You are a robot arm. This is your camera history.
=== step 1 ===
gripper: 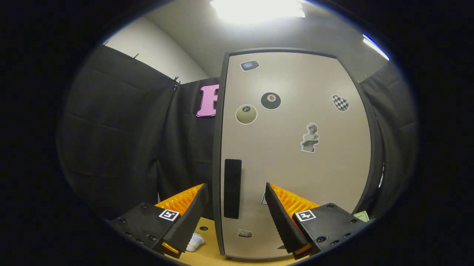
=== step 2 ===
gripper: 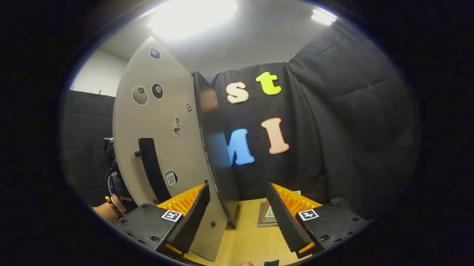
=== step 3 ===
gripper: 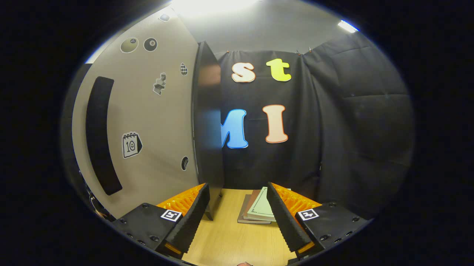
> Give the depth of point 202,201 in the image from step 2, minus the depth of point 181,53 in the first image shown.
-1386 millimeters
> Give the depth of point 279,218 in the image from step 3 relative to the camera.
79 millimeters
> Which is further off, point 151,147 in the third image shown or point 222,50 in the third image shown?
point 222,50 in the third image shown
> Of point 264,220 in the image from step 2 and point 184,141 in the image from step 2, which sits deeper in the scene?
point 264,220 in the image from step 2
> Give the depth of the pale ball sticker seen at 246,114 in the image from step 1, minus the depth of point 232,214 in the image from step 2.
-230 millimeters
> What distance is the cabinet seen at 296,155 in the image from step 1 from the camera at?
204 millimeters
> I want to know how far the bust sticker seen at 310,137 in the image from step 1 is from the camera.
200 millimeters
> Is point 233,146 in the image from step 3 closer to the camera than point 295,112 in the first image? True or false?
false
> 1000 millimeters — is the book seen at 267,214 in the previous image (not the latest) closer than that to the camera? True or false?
true
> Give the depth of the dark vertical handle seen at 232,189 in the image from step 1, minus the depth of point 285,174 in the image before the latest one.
-587 millimeters
